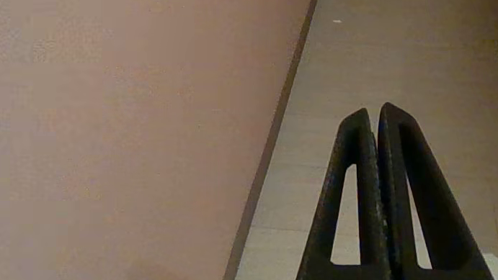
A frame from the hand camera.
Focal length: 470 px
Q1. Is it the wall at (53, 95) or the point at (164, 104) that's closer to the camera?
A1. the wall at (53, 95)

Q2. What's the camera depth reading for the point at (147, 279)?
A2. 63.5 cm

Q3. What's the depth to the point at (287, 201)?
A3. 107.5 cm

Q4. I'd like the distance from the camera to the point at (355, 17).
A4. 157.7 cm

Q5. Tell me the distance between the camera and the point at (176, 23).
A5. 65.5 cm

